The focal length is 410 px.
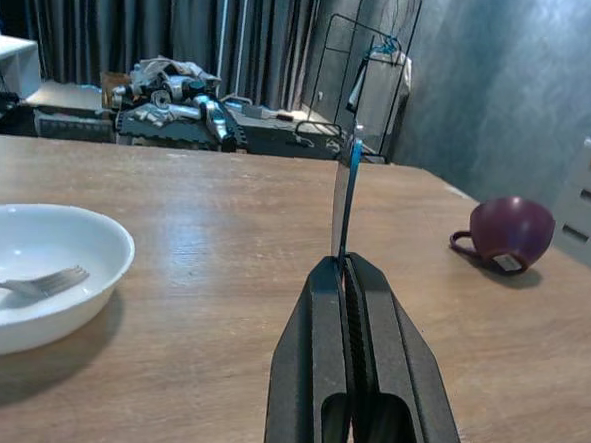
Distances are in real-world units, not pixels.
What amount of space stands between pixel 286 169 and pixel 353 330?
62.5 cm

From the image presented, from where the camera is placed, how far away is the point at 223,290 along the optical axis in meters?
0.36

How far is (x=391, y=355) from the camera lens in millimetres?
72

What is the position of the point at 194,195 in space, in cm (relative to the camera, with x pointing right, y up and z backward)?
(-13.2, 3.4, -52.6)

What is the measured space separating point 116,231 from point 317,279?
27.7cm

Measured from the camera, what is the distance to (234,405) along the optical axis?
0.832 feet

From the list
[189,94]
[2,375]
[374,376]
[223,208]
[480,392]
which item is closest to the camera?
[374,376]

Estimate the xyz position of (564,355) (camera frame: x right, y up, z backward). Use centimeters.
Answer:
(24.1, -12.0, -36.2)

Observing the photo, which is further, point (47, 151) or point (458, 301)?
point (47, 151)

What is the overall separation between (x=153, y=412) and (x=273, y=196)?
1.212 feet

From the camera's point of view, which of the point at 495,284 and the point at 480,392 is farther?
the point at 495,284

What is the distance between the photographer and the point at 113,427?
226mm

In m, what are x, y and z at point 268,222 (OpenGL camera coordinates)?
(-0.033, -0.001, -0.494)

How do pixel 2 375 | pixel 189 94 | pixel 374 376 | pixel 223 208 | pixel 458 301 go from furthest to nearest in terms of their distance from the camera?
pixel 189 94 → pixel 223 208 → pixel 458 301 → pixel 2 375 → pixel 374 376

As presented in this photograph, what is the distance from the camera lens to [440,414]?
0.222ft

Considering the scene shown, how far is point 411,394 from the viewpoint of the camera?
0.222 ft

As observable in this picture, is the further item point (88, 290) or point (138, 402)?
point (88, 290)

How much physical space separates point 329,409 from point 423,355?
2.1 centimetres

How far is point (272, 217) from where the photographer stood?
1.676ft

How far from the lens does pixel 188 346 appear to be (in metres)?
0.29

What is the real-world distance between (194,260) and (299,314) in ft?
1.05

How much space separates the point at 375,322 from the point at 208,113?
5.652ft

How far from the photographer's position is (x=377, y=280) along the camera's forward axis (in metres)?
0.09
